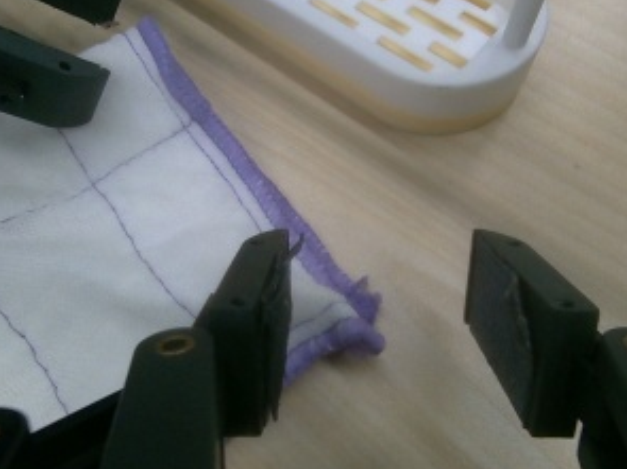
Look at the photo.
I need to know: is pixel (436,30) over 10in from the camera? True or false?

false

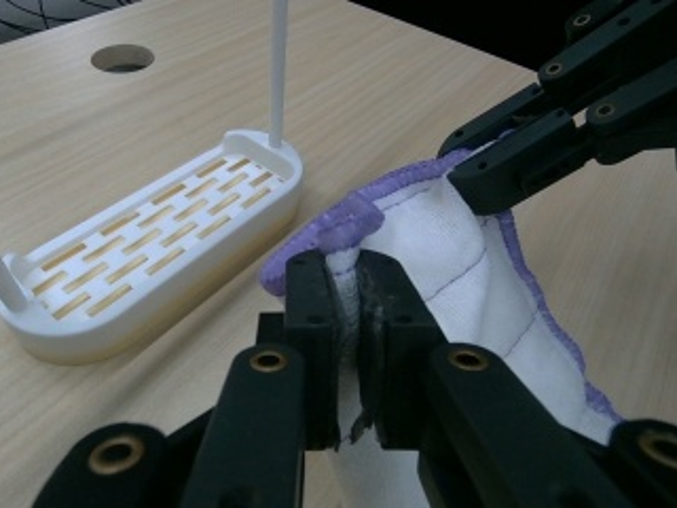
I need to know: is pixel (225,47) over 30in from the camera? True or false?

false

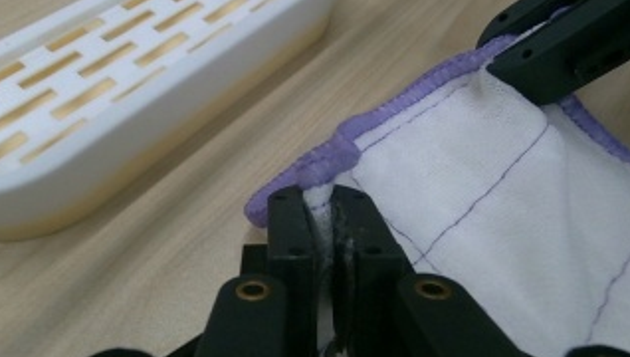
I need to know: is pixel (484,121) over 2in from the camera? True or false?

true

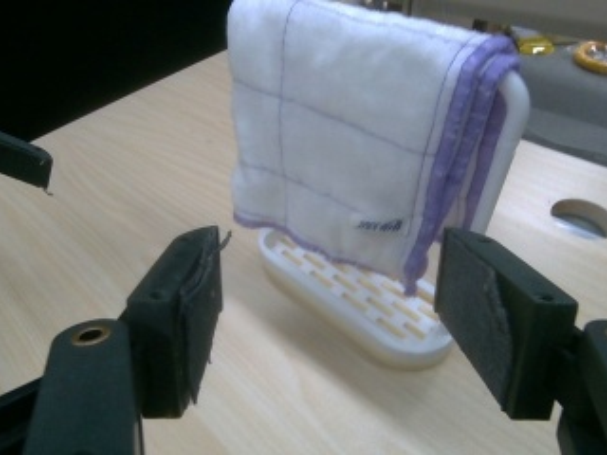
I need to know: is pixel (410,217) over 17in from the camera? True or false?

false

